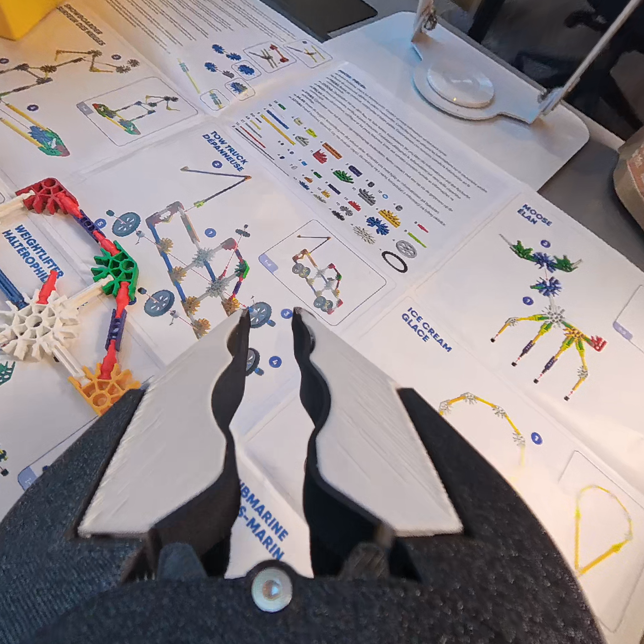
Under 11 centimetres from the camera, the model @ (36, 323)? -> no
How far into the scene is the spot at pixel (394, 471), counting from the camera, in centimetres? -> about 7.4 centimetres
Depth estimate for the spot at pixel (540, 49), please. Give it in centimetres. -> about 215.9 centimetres
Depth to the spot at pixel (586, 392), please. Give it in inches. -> about 9.3 inches
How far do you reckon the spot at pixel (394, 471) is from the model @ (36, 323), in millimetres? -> about 189 millimetres
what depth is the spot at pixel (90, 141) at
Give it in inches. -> about 9.3 inches
